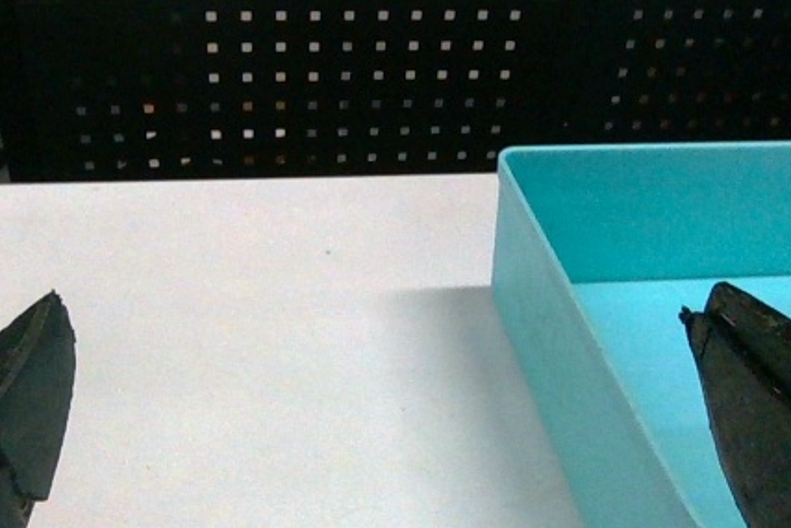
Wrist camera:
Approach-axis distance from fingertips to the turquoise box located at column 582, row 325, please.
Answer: 0.165 m ahead.
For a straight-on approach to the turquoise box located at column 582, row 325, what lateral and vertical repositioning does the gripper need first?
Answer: 0.106 m right and 0.158 m down, then it's aligned.
